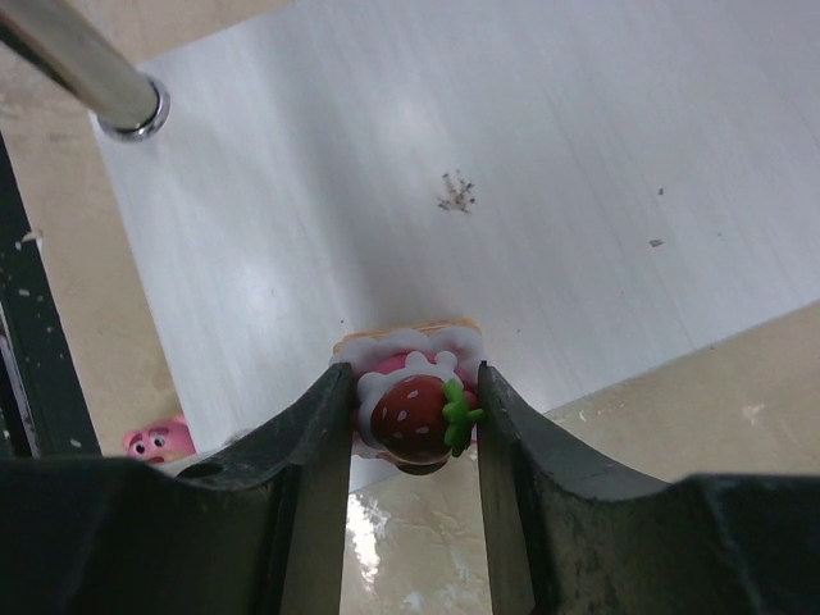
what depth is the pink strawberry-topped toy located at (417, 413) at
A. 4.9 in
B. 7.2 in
A
